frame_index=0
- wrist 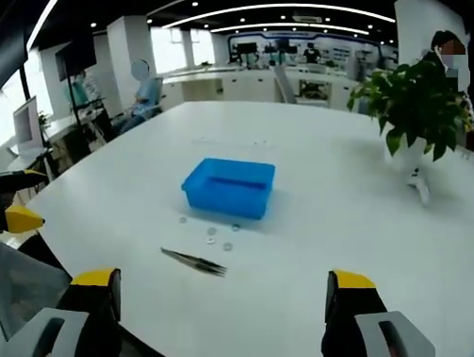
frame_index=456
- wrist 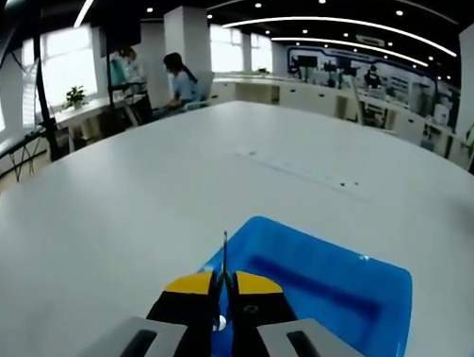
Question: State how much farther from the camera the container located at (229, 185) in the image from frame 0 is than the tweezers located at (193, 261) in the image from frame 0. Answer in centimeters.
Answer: 15.6 centimeters.

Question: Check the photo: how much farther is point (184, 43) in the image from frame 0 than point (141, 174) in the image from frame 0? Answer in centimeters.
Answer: 437.4 centimeters.

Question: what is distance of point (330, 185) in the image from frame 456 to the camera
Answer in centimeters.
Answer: 32.2 centimeters.

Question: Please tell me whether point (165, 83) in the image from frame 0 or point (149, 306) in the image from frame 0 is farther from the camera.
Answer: Point (165, 83) in the image from frame 0.

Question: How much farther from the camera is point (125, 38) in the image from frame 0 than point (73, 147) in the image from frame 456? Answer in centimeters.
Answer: 135.7 centimeters.

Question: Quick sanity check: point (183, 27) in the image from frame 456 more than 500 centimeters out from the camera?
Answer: No.

